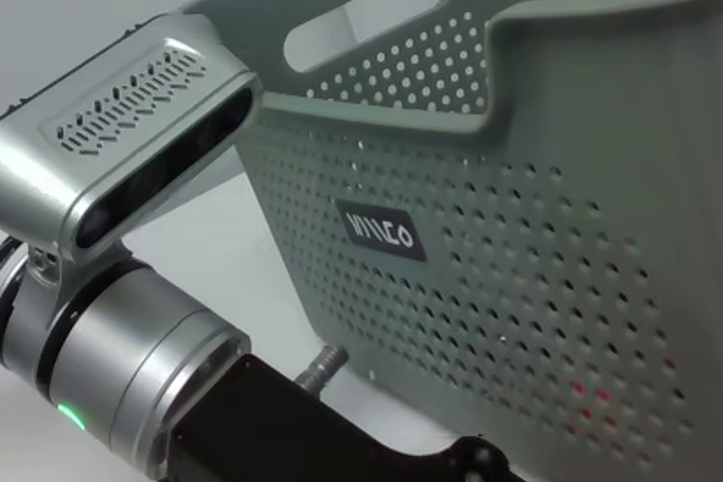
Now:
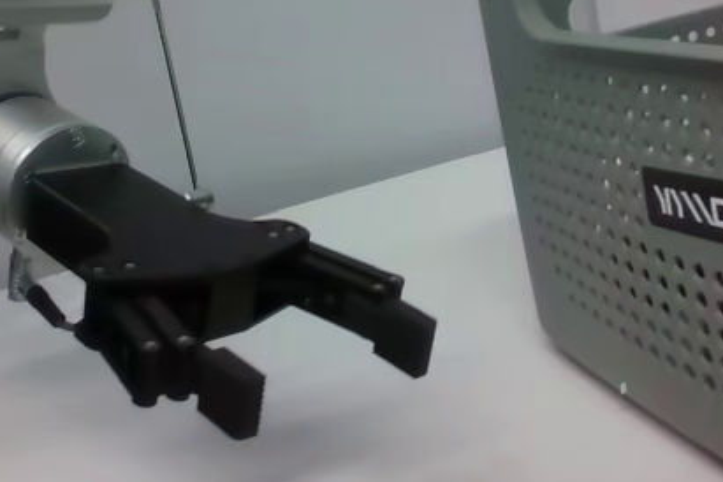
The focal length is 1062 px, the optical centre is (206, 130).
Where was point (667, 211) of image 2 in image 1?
[359, 233]
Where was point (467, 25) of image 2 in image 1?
hidden
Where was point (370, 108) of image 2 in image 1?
hidden
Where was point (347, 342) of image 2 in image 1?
hidden
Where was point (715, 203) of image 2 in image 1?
[386, 225]
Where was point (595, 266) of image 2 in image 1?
[329, 278]
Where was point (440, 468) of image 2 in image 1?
hidden
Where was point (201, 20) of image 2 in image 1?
out of view
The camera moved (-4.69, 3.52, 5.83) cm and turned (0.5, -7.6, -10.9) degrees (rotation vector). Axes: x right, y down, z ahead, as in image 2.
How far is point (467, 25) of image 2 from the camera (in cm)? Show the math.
In image 1: hidden, so can't triangulate
Depth: about 86.1 cm
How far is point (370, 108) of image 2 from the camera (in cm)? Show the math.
In image 1: hidden, so can't triangulate
Depth: about 86.1 cm
